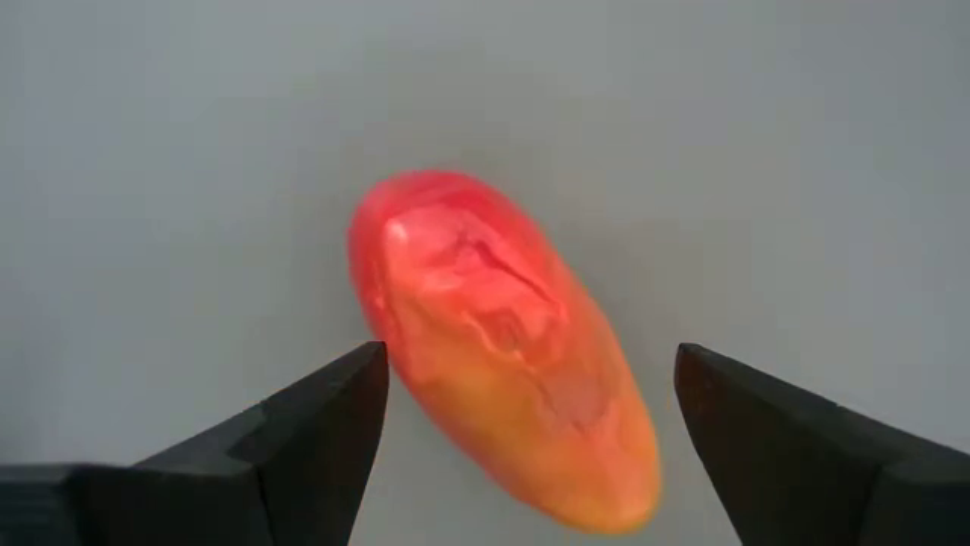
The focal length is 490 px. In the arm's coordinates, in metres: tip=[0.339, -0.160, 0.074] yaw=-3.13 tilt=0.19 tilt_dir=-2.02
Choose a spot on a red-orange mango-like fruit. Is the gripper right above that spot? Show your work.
Red-orange mango-like fruit: pixel (500, 349)
Where the gripper would land: (523, 339)
Offset right in the image ≈ -0.006 m
Offset up in the image ≈ -0.002 m
Image right, in the arm's axes = (cos(yaw), sin(yaw)) = (cos(-3.13), sin(-3.13)) = (-1.000, -0.012)
Image up, in the arm's axes = (-sin(yaw), cos(yaw)) = (0.012, -1.000)
Move = offset right × image right + offset up × image up = -0.006 × (-1.000, -0.012) + (-0.002) × (0.012, -1.000) = (0.006, 0.002) m
Goal = tip + move = (0.339, -0.160) + (0.006, 0.002) = (0.345, -0.158) m
Length of the move = √(0.006² + 0.002²) = 0.006 m
Lined up (within 0.02 m)? 0.006 < 0.02, so yes
